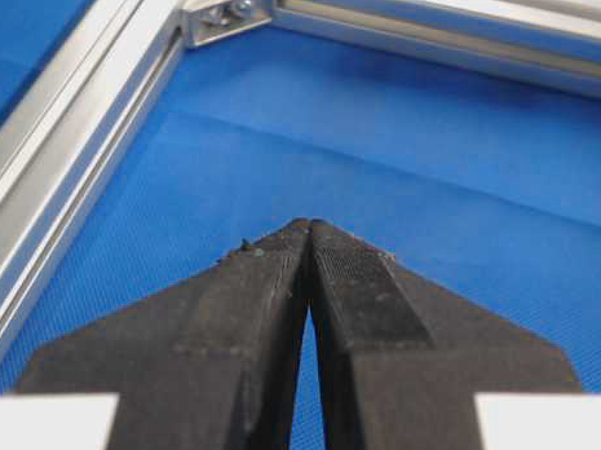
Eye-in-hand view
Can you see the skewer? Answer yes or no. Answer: no
distance from camera to the corner bracket seen at 225,12? Answer: The camera is 32.3 centimeters from the corner bracket seen at 225,12.
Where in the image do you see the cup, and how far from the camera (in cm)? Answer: I can't tell, because I don't see any cup.
Tell me the distance from the viewpoint to the surface at 314,29. Answer: The depth is 33.5 centimeters.
Compute the norm of the vector from the surface at 502,176 to the surface at 225,146. Answer: Approximately 10.2 centimeters.
